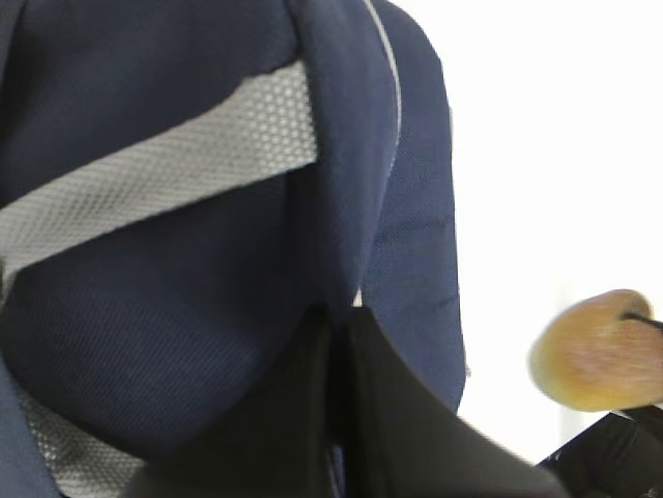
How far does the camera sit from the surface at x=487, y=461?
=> 2.4 inches
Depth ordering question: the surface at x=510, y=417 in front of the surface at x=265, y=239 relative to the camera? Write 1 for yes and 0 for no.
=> 0
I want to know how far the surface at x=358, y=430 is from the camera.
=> 3.0 inches
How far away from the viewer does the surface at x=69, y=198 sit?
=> 4.4 inches
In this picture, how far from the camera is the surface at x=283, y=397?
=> 3.1 inches
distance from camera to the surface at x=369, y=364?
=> 3.5 inches
